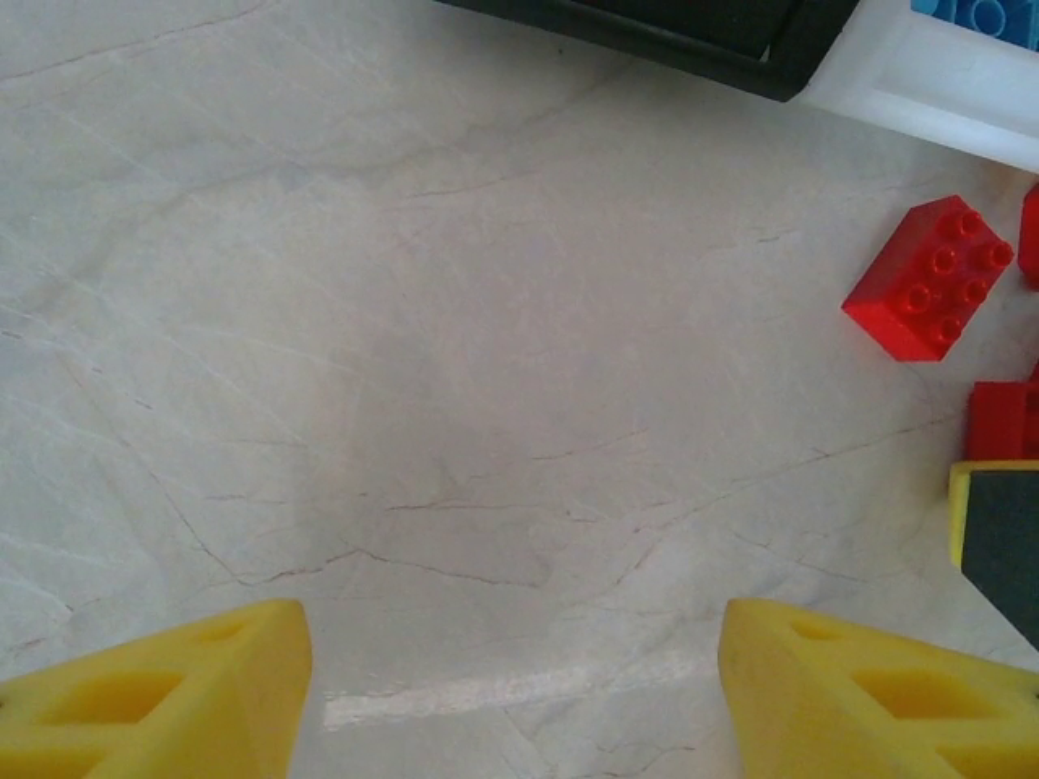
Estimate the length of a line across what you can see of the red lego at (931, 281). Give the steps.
True size ≈ 3.7 cm
Opposite edges: (884, 247), (975, 312)
Size in the image = √((975 - 884)² + (312 - 247)²) = 112 px
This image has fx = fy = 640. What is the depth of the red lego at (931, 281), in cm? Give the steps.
Depth = focal length × true size / size in the image = 640 × 3.7 / 112 = 21.1 cm
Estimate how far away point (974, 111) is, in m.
0.186
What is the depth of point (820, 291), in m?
0.226
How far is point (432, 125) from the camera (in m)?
0.198
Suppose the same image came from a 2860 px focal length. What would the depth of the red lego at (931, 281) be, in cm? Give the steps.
Depth = focal length × true size / size in the image = 2860 × 3.7 / 112 = 94.5 cm
